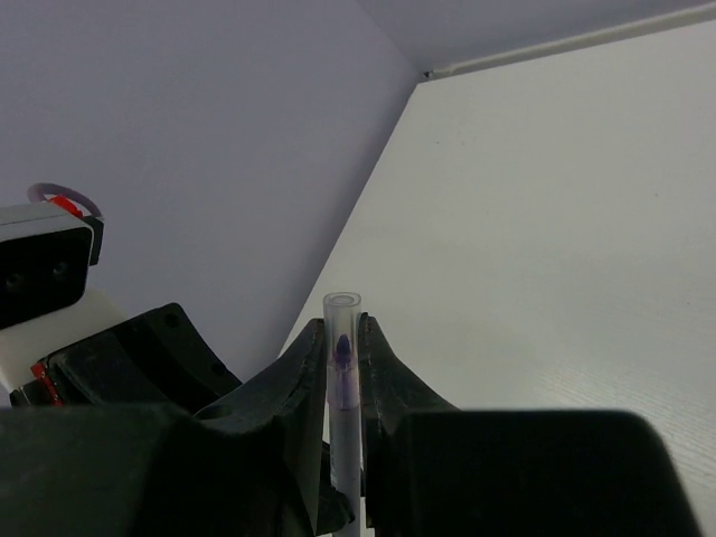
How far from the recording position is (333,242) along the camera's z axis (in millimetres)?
774

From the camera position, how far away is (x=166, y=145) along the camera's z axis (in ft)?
1.986

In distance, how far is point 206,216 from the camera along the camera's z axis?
25.92 inches

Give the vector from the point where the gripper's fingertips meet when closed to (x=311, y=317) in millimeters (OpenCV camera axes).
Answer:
(-73, 54, 564)

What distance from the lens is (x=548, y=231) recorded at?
0.466 meters

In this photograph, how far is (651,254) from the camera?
1.256 feet

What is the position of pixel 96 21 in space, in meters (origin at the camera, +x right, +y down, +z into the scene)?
(-0.320, -0.304, 0.531)

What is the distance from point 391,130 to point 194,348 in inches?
26.86

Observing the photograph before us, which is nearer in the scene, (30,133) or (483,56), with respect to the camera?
(30,133)

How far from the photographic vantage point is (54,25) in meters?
0.511

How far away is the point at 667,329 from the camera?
351 millimetres

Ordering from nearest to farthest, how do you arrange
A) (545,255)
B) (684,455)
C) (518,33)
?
(684,455) < (545,255) < (518,33)

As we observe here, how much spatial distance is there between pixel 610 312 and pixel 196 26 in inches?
24.02

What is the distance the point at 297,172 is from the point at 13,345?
0.582 m

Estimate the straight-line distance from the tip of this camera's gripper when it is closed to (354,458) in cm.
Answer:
4.9

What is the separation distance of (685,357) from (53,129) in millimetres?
696

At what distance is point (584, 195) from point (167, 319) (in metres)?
0.420

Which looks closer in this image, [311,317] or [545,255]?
[545,255]

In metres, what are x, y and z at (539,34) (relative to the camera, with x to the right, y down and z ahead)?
(0.248, -0.328, 0.604)

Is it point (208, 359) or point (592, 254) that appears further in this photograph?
point (592, 254)

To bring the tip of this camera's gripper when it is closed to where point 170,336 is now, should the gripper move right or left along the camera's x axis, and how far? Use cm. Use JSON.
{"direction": "left", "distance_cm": 7.9}

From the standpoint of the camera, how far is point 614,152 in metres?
0.449

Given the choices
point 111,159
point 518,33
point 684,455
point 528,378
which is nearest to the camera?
point 684,455

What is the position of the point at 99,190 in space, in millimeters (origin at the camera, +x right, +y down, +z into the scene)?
(-342, -106, 574)

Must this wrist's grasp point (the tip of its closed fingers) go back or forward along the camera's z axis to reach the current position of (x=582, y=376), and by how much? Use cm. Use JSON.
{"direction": "forward", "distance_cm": 23.3}

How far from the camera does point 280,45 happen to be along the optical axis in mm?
658

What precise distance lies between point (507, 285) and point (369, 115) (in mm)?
436
